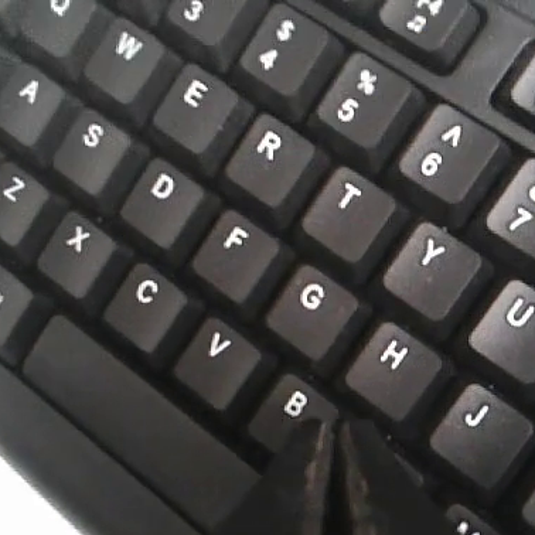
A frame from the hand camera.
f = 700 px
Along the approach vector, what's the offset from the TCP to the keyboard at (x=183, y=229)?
~35 mm
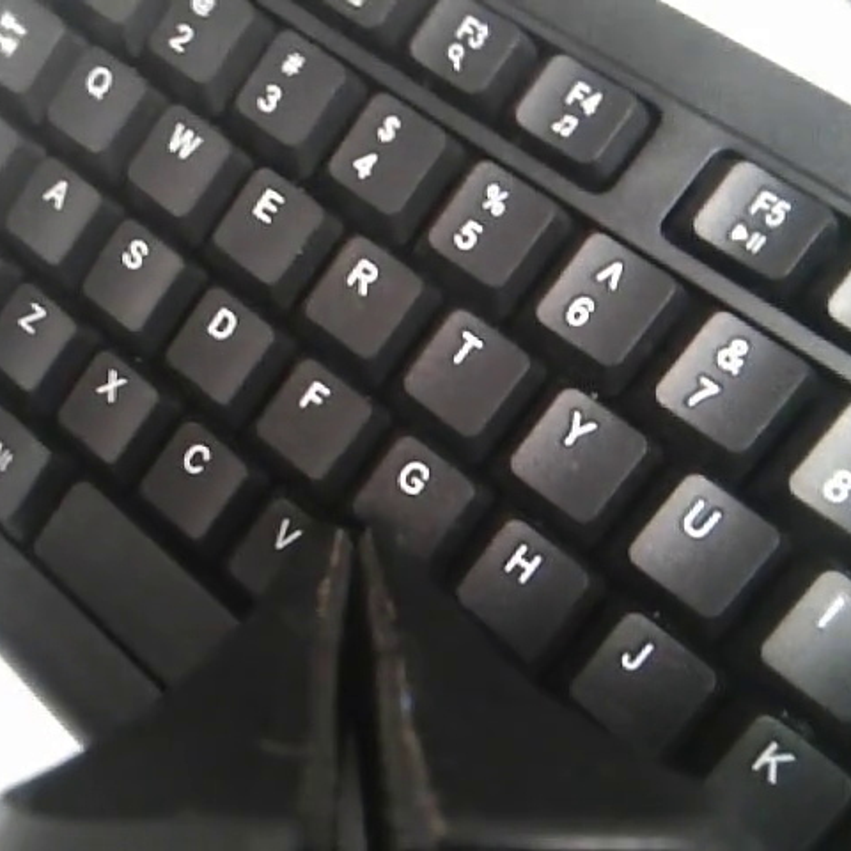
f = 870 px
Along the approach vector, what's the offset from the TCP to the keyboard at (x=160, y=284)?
~36 mm
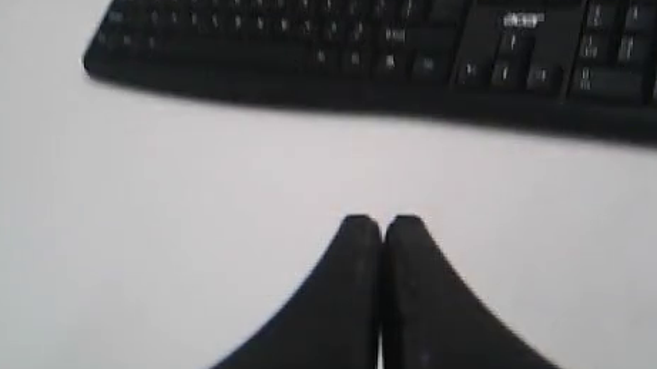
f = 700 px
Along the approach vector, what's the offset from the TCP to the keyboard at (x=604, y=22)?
~250 mm
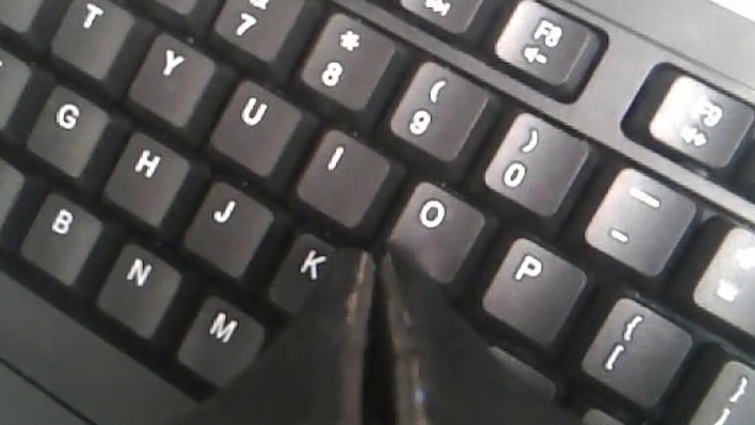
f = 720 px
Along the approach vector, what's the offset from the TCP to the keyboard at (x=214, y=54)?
~35 mm
